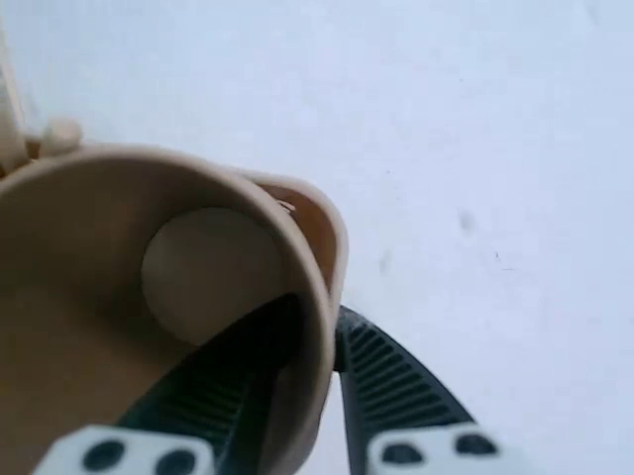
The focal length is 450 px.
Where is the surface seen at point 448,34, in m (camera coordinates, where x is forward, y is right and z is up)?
(0.276, 0.075, 0.126)

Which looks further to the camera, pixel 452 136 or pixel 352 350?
pixel 452 136

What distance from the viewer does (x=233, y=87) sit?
25.5 cm

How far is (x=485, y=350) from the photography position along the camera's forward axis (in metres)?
0.269

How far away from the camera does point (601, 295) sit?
0.283 metres

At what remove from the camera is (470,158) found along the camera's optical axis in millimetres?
275

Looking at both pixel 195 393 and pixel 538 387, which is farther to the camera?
pixel 538 387

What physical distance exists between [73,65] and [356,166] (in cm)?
16.3

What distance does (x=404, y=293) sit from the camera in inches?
10.38

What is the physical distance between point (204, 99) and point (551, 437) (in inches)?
11.36

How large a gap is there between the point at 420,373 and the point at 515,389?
0.207 meters

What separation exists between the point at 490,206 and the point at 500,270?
4.0cm

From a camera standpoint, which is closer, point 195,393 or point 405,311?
point 195,393

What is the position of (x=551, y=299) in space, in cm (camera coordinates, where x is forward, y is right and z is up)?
(27.8, 13.9, -3.8)

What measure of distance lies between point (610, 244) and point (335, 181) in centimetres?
18.2

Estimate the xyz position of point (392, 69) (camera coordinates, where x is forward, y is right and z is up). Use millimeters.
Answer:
(269, 39, 101)

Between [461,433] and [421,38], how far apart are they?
0.252 m

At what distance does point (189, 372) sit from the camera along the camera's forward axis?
0.095 meters

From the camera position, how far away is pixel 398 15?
0.890ft

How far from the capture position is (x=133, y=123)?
246 mm

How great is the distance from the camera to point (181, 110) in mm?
250
